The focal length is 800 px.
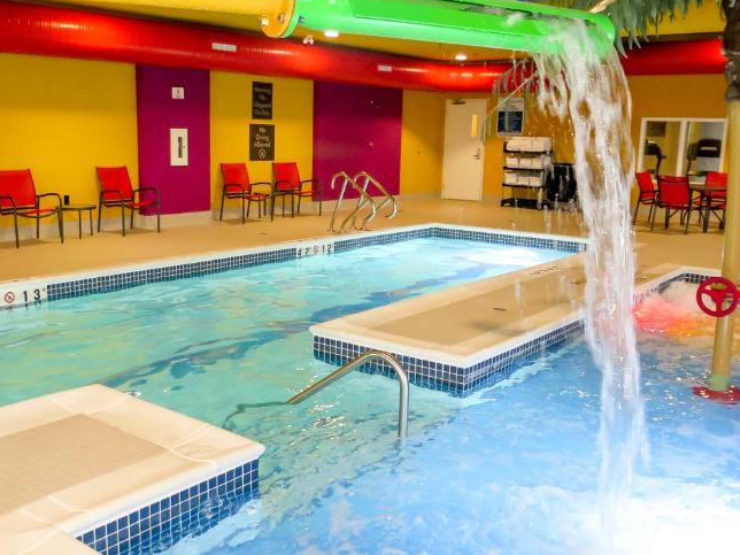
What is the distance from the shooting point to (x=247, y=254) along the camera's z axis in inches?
362

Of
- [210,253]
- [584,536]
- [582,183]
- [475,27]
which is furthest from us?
[582,183]

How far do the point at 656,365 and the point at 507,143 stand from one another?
31.5 feet

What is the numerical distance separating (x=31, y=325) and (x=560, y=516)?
4.61 meters

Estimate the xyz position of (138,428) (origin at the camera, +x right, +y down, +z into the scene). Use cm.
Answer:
(-106, 69, 359)

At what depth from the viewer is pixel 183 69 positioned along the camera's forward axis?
36.5ft

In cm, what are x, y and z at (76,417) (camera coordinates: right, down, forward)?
(-137, 66, 365)

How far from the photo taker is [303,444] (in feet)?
14.3

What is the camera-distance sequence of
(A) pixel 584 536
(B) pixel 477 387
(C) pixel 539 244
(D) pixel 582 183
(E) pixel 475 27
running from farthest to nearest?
(D) pixel 582 183
(C) pixel 539 244
(B) pixel 477 387
(A) pixel 584 536
(E) pixel 475 27

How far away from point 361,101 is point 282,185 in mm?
2914

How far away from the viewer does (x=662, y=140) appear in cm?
1490

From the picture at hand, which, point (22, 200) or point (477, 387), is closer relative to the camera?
point (477, 387)

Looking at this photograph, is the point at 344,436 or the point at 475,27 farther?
the point at 344,436

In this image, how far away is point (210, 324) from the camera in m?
6.78

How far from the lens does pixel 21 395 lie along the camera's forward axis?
4916mm

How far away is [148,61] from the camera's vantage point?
9175 millimetres

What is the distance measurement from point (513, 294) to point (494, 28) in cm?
520

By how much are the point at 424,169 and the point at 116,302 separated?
10.3 metres

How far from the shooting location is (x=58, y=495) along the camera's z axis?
286 cm

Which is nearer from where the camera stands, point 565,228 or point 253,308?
point 253,308

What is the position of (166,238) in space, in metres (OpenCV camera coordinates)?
(-2.58, -0.49, 10.00)

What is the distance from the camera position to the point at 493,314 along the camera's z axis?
6449mm

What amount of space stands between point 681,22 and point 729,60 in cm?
641
